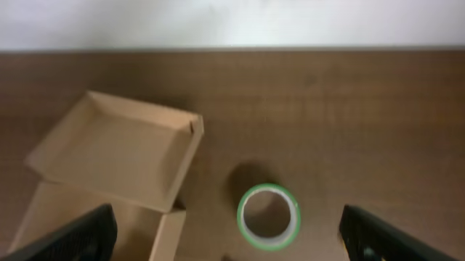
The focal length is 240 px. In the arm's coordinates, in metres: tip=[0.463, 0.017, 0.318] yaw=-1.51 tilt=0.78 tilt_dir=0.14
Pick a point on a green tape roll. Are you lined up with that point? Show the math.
Green tape roll: at (270, 243)
Spot straight below the gripper: (247, 214)
Error right in the image: about 0.035 m
Error up in the image: about -0.039 m
Image right, in the arm's axes = (cos(yaw), sin(yaw)) = (cos(-1.51), sin(-1.51)) = (0.061, -0.998)
Image up, in the arm's axes = (-sin(yaw), cos(yaw)) = (0.998, 0.061)
Move = error right * image right + error up * image up = 0.035 * (0.061, -0.998) + (-0.039) * (0.998, 0.061) = (-0.037, -0.037) m
Target = tip + move = (0.463, 0.017) + (-0.037, -0.037) = (0.426, -0.020) m
Length of the move = sqrt((-0.037)^2 + (-0.037)^2) = 0.052 m
Lined up (within 0.02 m)? 0.052 >= 0.02, so no
